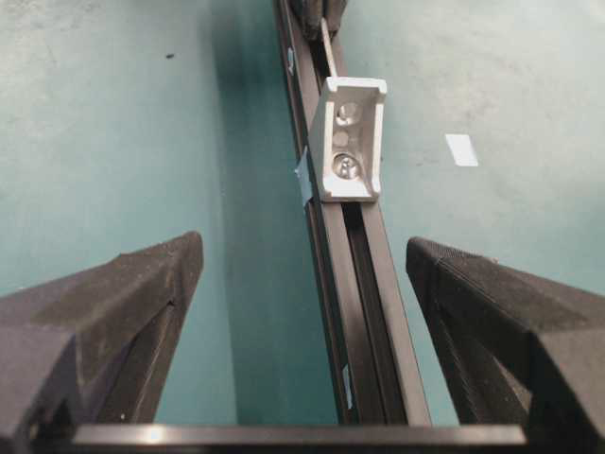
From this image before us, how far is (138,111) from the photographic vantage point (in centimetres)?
24.3

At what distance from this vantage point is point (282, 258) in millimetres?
216

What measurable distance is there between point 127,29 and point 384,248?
16.3cm

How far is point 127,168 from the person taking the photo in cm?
22.6

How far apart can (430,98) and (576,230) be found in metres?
0.085

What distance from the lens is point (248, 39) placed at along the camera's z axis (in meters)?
0.278

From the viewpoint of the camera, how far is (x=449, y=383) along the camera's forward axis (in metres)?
0.133

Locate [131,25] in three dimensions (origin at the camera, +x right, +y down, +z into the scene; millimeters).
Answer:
(-72, -89, 270)

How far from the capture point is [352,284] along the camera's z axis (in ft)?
0.570

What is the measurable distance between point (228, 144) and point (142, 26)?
7.7 cm

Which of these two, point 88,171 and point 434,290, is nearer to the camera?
point 434,290

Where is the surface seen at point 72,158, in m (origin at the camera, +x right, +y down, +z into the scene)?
(-0.082, -0.024, 0.225)

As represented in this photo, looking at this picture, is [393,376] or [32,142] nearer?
[393,376]

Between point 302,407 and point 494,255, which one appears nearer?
point 302,407

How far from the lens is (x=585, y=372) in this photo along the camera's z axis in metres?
0.088

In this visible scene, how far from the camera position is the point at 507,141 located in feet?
0.878

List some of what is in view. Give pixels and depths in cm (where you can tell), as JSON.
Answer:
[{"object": "wire", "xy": [329, 49]}, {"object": "block", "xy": [351, 140], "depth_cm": 19.5}, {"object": "rail", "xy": [364, 313], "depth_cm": 17.2}]

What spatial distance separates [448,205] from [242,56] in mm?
113
